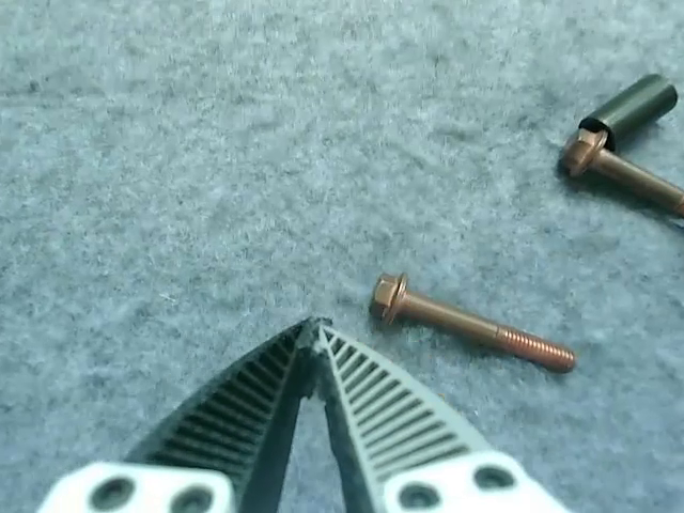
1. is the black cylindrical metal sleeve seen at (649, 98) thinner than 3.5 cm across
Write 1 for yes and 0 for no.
1
